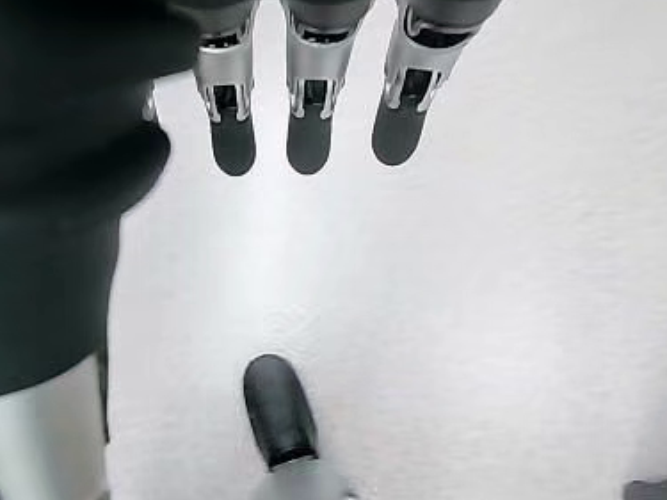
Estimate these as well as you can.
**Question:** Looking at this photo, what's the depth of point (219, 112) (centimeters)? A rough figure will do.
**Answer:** 17 centimeters

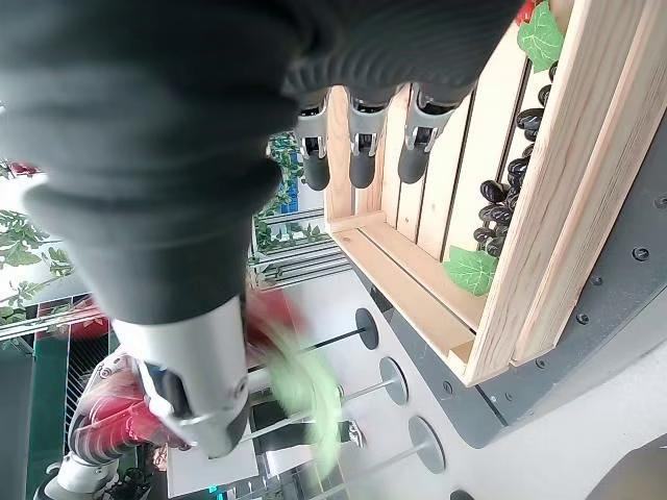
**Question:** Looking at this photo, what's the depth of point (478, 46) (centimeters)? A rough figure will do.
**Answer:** 8 centimeters

